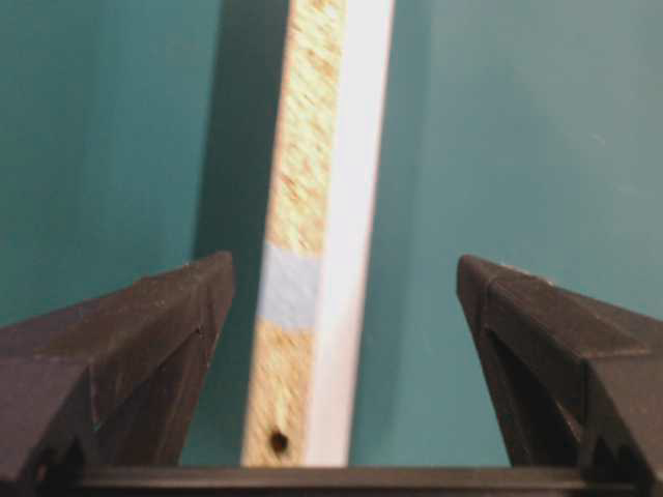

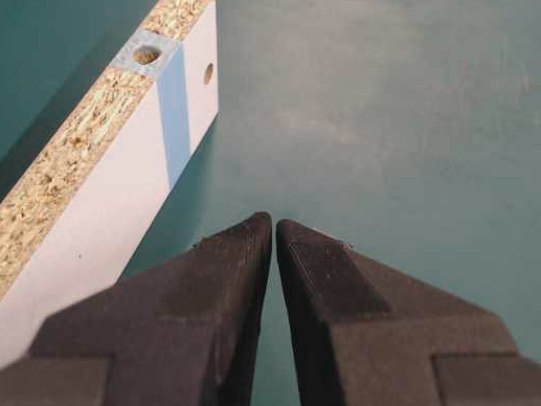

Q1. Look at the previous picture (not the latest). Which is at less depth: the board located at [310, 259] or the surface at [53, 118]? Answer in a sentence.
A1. Comparing the board located at [310, 259] and the surface at [53, 118], the smaller distance from the camera belongs to the board located at [310, 259].

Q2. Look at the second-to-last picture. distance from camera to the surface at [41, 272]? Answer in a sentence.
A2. The surface at [41, 272] has a depth from the camera of 23.3 cm.

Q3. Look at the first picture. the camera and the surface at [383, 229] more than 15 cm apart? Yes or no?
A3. Yes.

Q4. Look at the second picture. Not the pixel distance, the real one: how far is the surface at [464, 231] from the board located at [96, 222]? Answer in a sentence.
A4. The board located at [96, 222] lies at a distance from the surface at [464, 231] of about 11.8 cm.

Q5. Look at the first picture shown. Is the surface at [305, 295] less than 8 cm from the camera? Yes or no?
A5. No.

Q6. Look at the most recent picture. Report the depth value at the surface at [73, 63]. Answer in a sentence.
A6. Looking through the camera, the surface at [73, 63] is about 25.6 cm away.

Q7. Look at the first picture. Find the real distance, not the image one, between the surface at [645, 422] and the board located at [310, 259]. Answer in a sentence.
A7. distance from the surface at [645, 422] to the board located at [310, 259] is roughly 10.1 cm

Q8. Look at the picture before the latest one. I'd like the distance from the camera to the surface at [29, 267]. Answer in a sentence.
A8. The z-distance from the camera to the surface at [29, 267] is 23.4 cm.

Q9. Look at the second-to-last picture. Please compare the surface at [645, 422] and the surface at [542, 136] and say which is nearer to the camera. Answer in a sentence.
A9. Of the surface at [645, 422] and the surface at [542, 136], the lower depth value goes to the surface at [645, 422].

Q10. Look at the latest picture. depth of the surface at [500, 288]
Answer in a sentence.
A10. The camera is separated from the surface at [500, 288] by 20.6 cm.

